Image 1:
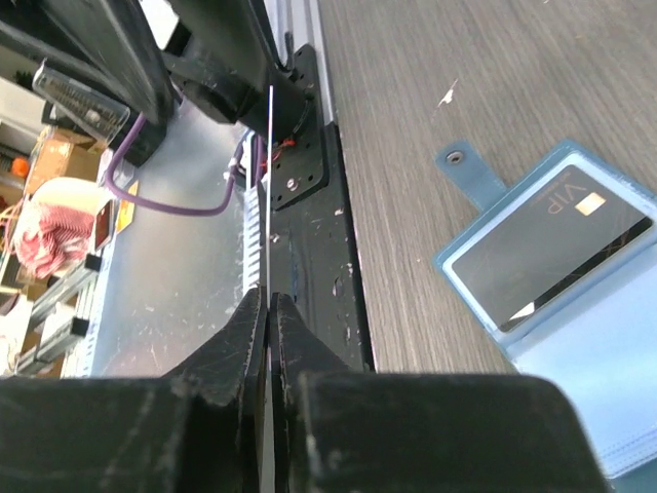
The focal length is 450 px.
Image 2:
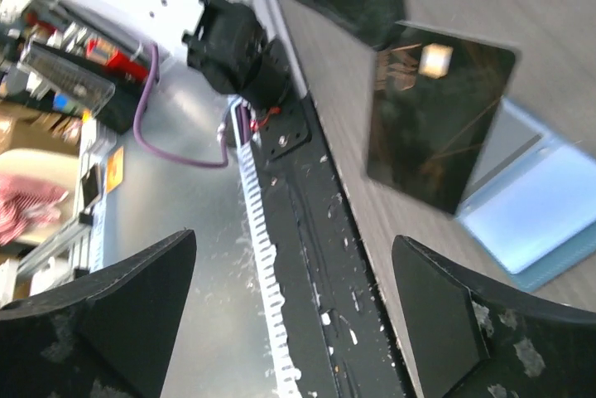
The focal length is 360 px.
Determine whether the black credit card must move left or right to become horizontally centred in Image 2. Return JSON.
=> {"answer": "left"}
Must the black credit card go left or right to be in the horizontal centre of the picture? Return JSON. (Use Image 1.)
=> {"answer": "left"}
